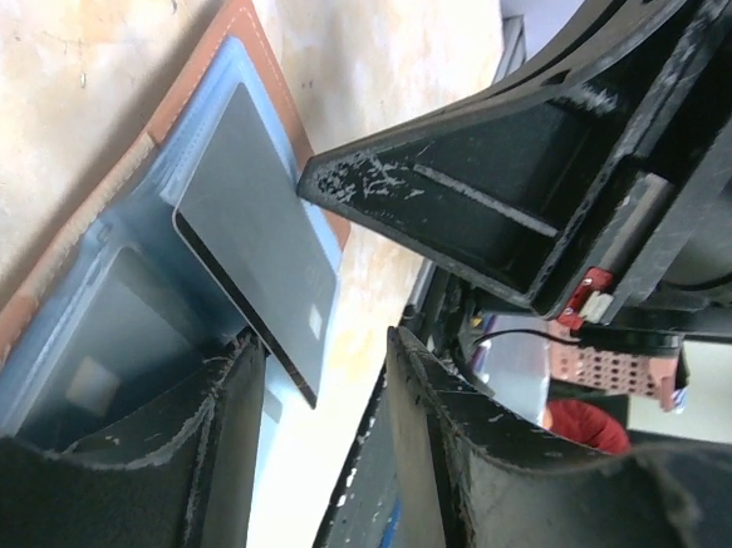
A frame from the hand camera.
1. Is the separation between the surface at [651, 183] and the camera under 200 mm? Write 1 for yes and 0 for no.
1
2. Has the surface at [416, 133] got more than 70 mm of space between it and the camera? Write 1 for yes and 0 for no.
1
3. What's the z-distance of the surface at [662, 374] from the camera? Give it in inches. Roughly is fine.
~31 in
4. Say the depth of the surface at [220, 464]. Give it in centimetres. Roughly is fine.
~8 cm
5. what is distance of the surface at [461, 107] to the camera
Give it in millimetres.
~170 mm
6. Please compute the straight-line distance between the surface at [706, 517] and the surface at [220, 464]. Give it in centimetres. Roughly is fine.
~7 cm
